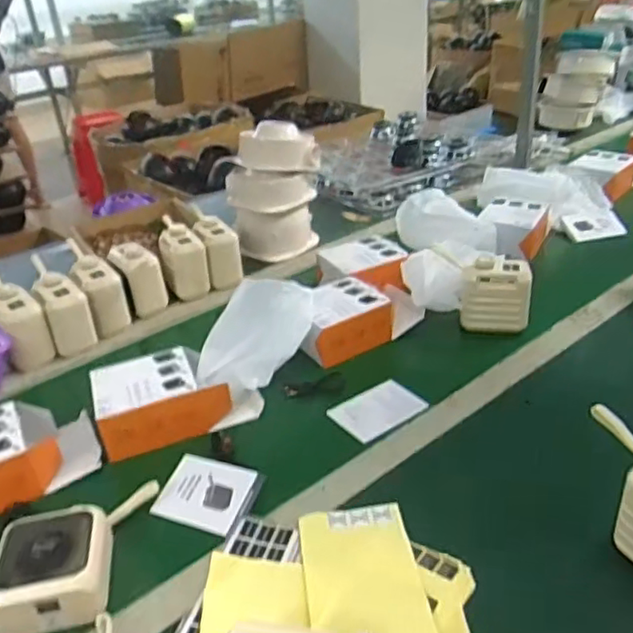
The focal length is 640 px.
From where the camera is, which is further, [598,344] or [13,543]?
[598,344]

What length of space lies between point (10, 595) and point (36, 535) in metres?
0.05

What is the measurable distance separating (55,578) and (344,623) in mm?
235

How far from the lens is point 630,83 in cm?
171.6

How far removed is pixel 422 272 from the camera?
89.1 centimetres

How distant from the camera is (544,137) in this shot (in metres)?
1.54

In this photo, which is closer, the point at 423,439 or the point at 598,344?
the point at 423,439

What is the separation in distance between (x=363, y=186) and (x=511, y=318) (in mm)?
558

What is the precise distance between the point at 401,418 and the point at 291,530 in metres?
0.20

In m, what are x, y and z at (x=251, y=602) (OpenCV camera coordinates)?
(-0.053, 0.234, 0.520)

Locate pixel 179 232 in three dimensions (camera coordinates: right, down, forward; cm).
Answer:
(-21.3, -13.0, 98.9)

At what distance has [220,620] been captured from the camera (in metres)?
0.51

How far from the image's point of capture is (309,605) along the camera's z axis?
0.52 metres

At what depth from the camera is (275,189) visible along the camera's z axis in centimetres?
106.2

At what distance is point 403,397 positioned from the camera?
76.1 centimetres

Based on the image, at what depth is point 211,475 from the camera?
25.89 inches

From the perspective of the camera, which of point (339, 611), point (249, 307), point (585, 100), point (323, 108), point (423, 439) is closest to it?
point (339, 611)

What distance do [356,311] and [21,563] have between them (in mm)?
475

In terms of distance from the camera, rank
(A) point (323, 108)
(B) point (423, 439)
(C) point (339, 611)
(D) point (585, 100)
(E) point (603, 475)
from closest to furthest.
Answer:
(C) point (339, 611) → (E) point (603, 475) → (B) point (423, 439) → (D) point (585, 100) → (A) point (323, 108)

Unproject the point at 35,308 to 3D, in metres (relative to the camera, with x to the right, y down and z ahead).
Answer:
(-0.370, -0.011, 0.839)

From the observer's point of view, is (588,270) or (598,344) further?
(588,270)

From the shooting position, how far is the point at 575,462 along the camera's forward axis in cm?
64.3

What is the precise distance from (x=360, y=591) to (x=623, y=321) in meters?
0.56
